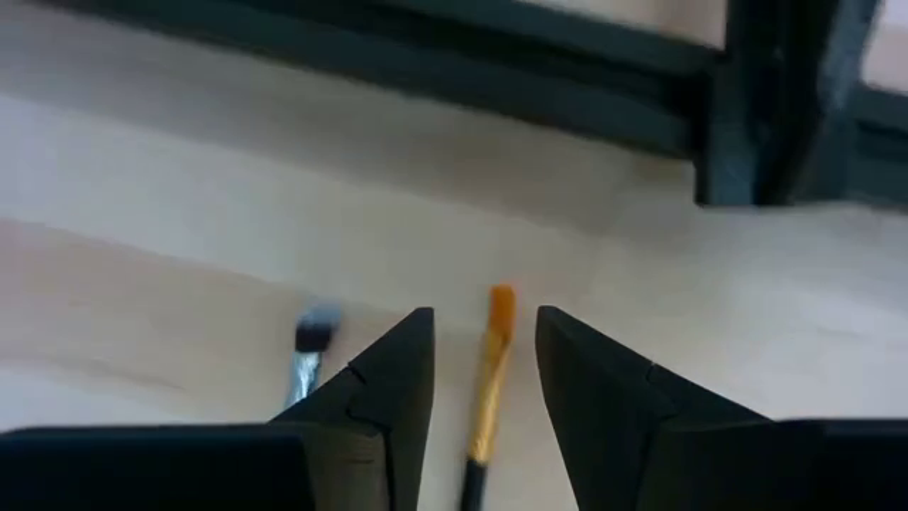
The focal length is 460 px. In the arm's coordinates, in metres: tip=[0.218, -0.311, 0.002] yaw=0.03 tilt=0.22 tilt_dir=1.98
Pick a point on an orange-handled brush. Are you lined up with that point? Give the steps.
Orange-handled brush: pixel (487, 383)
Where the gripper would land: (495, 320)
Gap right in the image ≈ -0.002 m
Gap up in the image ≈ -0.018 m
Image right, in the arm's axes = (cos(yaw), sin(yaw)) = (cos(0.03), sin(0.03)) = (1.000, 0.030)
Image up, in the arm's axes = (-sin(yaw), cos(yaw)) = (-0.030, 1.000)
Move = gap right × image right + gap up × image up = -0.002 × (1.000, 0.030) + (-0.018) × (-0.030, 1.000) = (-0.001, -0.018) m
Target = tip + move = (0.218, -0.311) + (-0.001, -0.018) = (0.217, -0.329) m
Length of the move = √((-0.001)² + (-0.018)²) = 0.018 m
Lined up (within 0.02 m)? 0.018 < 0.02, so yes
